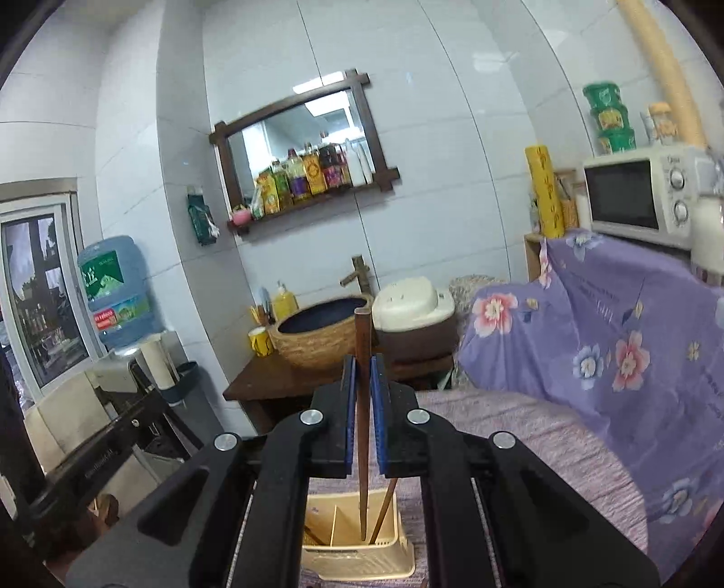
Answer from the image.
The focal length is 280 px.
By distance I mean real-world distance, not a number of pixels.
<question>Please compute the straight-line distance between the point at (x=390, y=238) and the point at (x=456, y=385). Roughly is fine. Reply in plain English.</question>
<answer>~66 cm</answer>
<question>Give me the range from the camera to the point at (x=435, y=216). Roughly is fine. Reply in plain English.</question>
<answer>The point at (x=435, y=216) sits about 111 cm away.</answer>
<question>How much distance separates the camera from the point at (x=312, y=341)? Roughly is fine. Reply in plain English.</question>
<answer>Roughly 81 cm from the viewpoint.</answer>
<question>Taking depth into account, what's the distance between the point at (x=435, y=216) and the point at (x=315, y=277)? Roughly is fine. Reply in plain English.</question>
<answer>Around 58 cm, point to point.</answer>
<question>Estimate how far from the lens the point at (x=390, y=238) is. Roughly is fine. Reply in plain English.</question>
<answer>Estimated at 115 cm.</answer>
